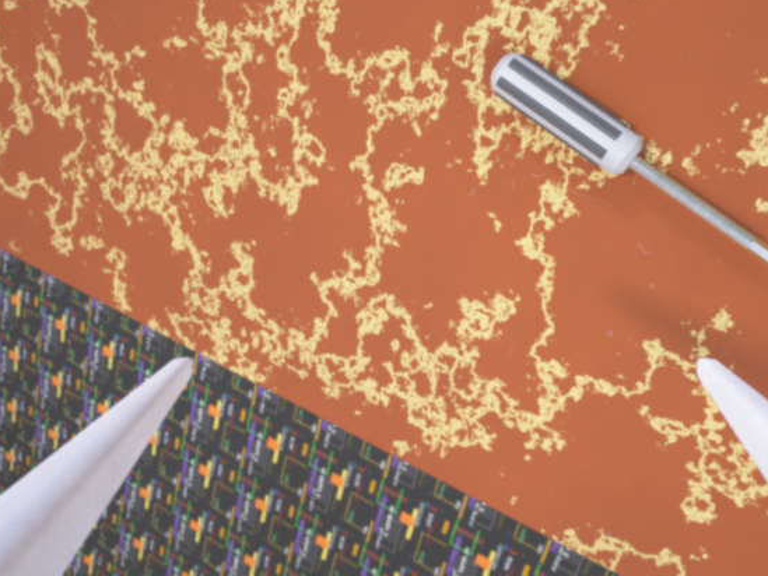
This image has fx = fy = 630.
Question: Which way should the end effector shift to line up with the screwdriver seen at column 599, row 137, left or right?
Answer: right

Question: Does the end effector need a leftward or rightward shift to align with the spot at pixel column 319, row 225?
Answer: left

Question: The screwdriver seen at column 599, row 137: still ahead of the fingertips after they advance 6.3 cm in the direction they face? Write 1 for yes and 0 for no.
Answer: 1

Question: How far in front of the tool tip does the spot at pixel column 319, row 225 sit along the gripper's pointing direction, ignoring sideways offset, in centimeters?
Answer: roughly 22.5 cm

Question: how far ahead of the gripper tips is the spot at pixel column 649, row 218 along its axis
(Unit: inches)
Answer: roughly 6.3 in

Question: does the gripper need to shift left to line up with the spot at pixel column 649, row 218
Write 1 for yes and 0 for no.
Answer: 0

